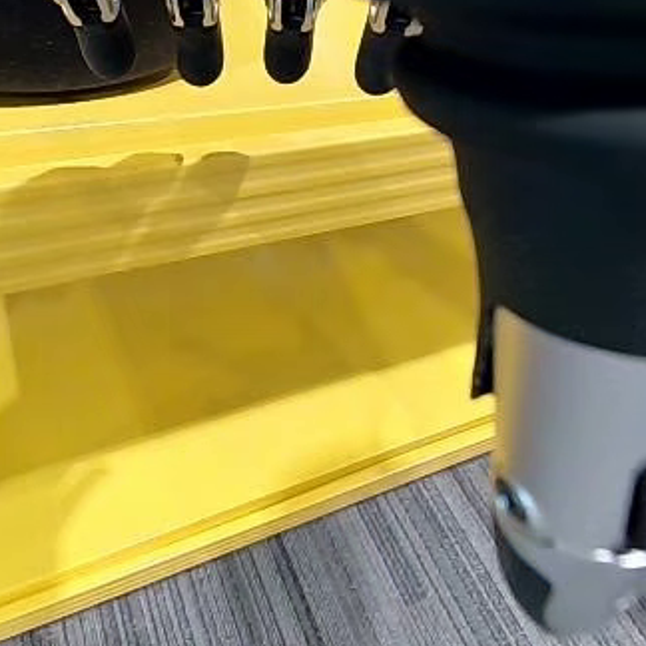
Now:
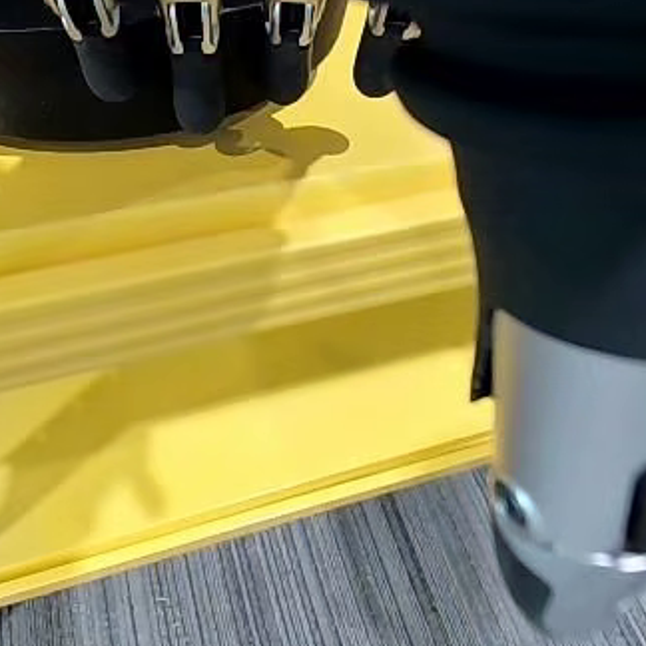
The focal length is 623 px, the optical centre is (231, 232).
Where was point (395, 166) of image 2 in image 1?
[220, 111]
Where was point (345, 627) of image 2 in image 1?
out of view
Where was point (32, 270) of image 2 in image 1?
out of view
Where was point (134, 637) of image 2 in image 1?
out of view
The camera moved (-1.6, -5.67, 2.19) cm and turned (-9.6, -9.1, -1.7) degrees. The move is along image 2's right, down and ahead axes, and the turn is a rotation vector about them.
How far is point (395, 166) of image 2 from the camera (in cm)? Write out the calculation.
Match in image 1: (220, 111)
Lens distortion: small
Without the rotation = (220, 111) rotated by (9.6, 9.1, 1.7) degrees = (327, -3)
Parallax in y = -3 − 166 = -169 px
Pixels from centre = -3 − 232 = -235 px
Depth = (focal length × move down − pixels from centre × move ahead) / parallax = (623 × (-5.67) − (-235) × 2.19) / (-169) = (-3532.41 − (-514.65)) / (-169) = -3017.76 / (-169) = 17.9 cm
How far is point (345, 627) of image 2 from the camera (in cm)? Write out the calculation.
Match in image 1: out of view, so can't triangulate
Depth ≈ 53.9 cm
